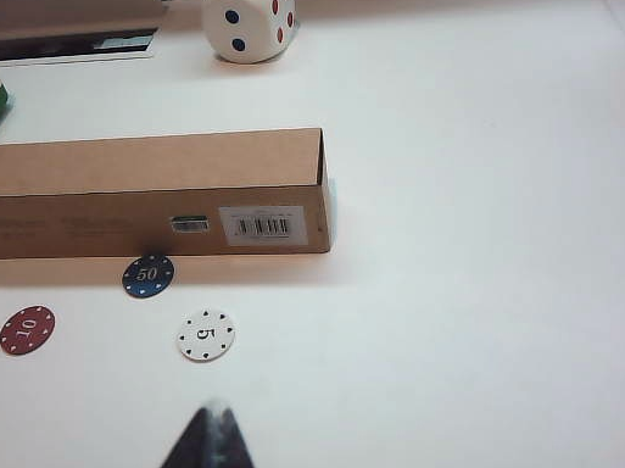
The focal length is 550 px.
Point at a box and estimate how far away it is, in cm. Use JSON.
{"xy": [215, 193], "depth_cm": 37.7}
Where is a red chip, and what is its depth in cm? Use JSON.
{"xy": [28, 329], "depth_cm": 39.3}
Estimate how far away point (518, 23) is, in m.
0.593
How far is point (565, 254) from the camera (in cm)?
37.3
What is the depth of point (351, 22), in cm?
65.1
